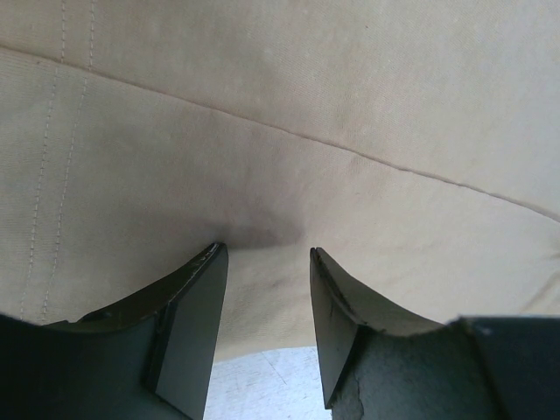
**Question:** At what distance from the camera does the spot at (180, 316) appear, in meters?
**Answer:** Roughly 0.085 meters from the viewpoint.

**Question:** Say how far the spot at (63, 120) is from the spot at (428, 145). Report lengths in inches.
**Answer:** I get 6.2 inches.

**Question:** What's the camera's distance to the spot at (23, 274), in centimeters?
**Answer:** Roughly 11.5 centimeters.

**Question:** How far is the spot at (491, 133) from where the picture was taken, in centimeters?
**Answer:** It's 19.1 centimeters away.

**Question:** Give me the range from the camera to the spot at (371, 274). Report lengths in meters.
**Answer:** About 0.203 meters.

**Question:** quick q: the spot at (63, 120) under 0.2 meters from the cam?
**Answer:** yes

